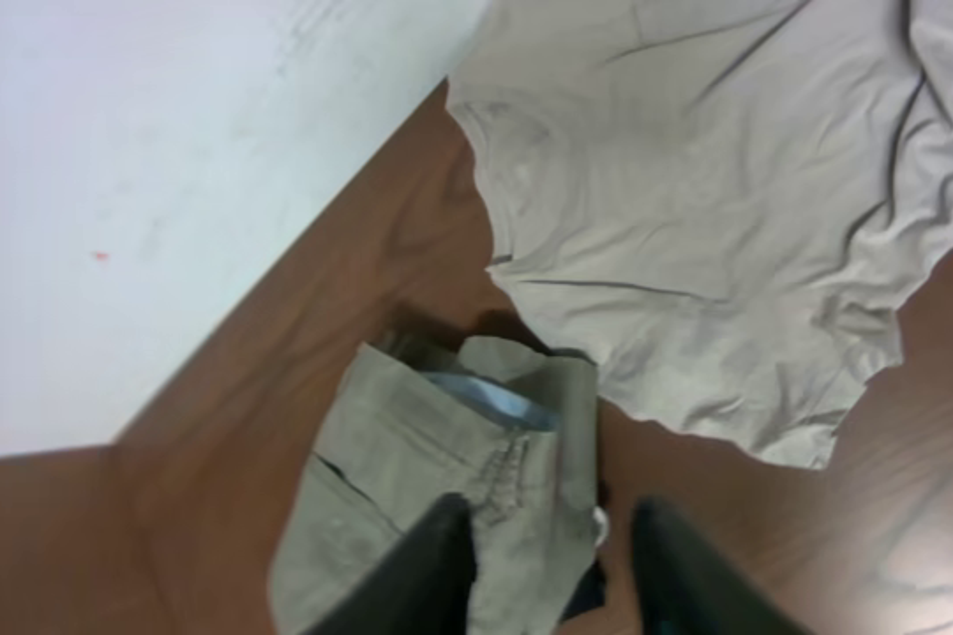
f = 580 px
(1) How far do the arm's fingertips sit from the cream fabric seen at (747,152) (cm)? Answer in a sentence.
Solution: The gap is 42.2 centimeters.
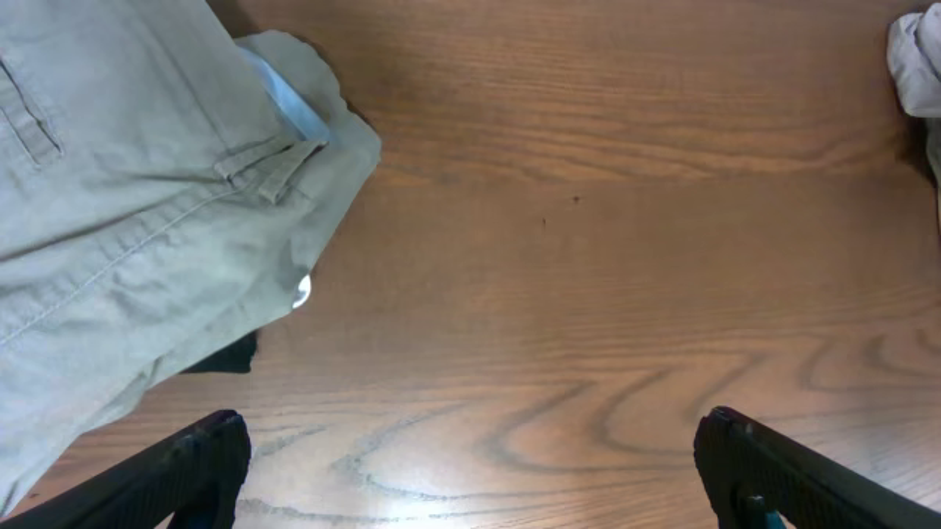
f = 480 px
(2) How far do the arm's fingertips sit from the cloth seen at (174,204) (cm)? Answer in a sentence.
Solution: The gap is 21.1 centimeters.
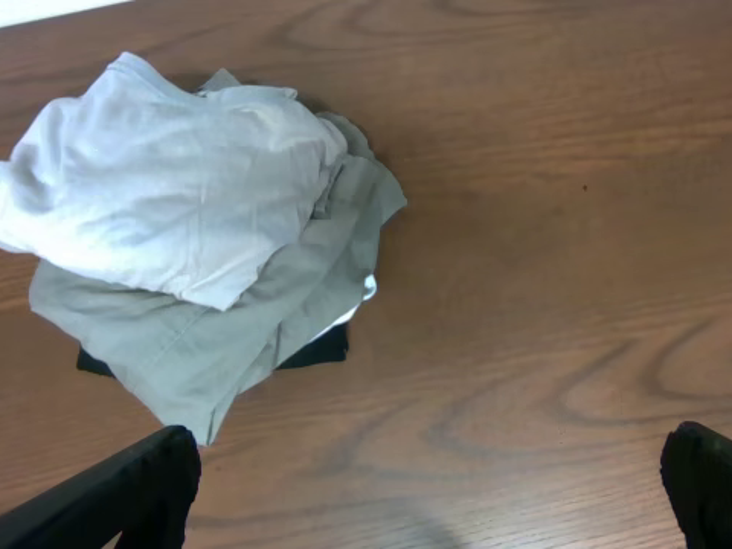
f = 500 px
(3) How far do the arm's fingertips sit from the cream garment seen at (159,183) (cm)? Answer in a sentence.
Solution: The gap is 31.9 centimeters.
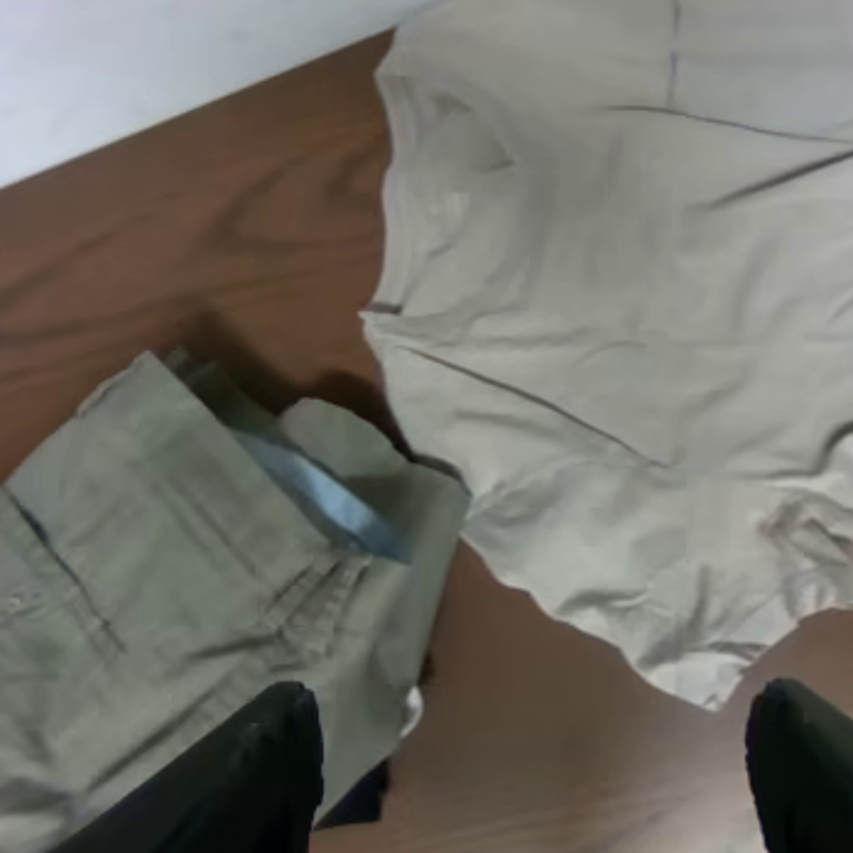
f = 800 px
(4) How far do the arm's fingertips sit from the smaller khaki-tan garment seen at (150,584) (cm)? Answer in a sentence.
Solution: The gap is 35.4 centimeters.
